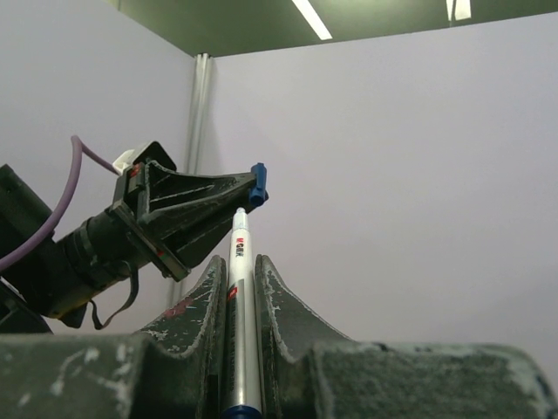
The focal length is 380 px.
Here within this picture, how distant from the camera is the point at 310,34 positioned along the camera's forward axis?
9.747 ft

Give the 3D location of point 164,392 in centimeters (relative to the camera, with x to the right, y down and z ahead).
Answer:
(-1.4, 2.2, 4.4)

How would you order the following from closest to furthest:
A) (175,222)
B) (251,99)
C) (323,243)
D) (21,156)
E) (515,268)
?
(175,222)
(21,156)
(515,268)
(323,243)
(251,99)

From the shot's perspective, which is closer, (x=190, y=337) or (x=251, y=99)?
(x=190, y=337)

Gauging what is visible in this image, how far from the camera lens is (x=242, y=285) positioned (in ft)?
0.412

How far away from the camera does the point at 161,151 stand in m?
0.380

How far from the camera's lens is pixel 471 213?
688 millimetres

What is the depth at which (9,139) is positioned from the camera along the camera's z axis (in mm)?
593

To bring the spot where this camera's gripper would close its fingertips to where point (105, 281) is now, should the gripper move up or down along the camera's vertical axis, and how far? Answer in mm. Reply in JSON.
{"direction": "down", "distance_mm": 37}

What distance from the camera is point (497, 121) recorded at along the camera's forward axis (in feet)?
2.237

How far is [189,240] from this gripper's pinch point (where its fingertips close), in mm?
139

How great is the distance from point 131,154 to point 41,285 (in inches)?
5.76

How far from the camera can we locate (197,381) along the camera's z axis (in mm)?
63

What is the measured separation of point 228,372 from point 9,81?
700mm

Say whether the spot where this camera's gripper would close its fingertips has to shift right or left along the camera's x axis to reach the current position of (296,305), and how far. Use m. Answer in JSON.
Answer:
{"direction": "right", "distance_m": 0.018}

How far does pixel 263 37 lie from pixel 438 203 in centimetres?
271.5

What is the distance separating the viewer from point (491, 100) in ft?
2.262

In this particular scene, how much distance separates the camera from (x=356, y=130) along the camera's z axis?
0.799 m

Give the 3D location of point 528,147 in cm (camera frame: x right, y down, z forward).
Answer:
(41.9, -10.5, 65.7)

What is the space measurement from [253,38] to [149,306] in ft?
8.877

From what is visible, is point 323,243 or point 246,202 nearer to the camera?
point 246,202

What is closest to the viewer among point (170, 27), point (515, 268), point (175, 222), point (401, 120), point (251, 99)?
point (175, 222)

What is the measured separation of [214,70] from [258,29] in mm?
2195

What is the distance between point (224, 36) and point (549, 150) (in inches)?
111.98

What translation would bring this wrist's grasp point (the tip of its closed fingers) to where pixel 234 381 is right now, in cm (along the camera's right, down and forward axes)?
(0.3, 1.9, -6.0)

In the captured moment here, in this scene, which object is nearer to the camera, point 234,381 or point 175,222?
point 234,381

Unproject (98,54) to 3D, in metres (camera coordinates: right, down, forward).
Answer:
(-0.359, -0.308, 0.726)
